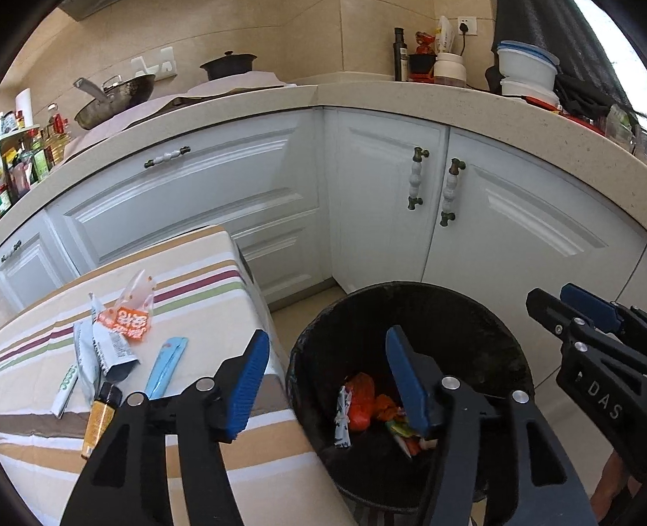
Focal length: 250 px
Q1. How far back from the lens is the black pot near 229,65 (inches)? Roughly is fine. Just the number.
A1. 24

Q2. the camera and the spot at pixel 281,85 more than 46 inches apart?
A2. No.

Q3. Distance from camera: which is greater, the spot at pixel 289,120 or the beige counter near 365,96?
A3. spot at pixel 289,120

Q4. Which is nearer to the camera, would you say: the light blue wrapper near 167,366 or the black trash bin near 505,349?
A4. light blue wrapper

Q5. Please tell me the depth of the striped-cloth table near 225,267 as seen from the camera. Answer in inches. Roughly is fine. Just the number.
A5. 10

Q6. What is the true 3D distance from the spot at pixel 517,284 to the black pot near 229,65 (inches)? Roughly is fine. Just the number.
A6. 38

Q7. Now find how far the striped-cloth table near 225,267 is from the spot at pixel 289,120. Answer in inches. Roughly is fine. Just the number.
A7. 20

